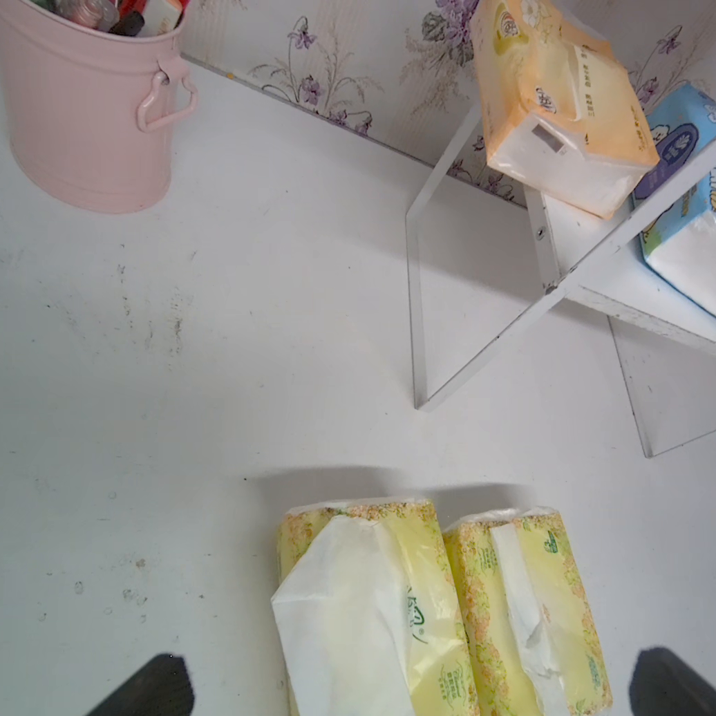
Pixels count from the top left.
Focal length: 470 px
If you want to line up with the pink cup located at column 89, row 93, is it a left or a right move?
left

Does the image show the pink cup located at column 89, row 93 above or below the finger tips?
above

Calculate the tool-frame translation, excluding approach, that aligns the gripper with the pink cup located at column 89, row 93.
174 millimeters to the left, then 117 millimeters up

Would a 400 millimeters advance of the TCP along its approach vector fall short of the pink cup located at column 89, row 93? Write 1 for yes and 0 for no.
0

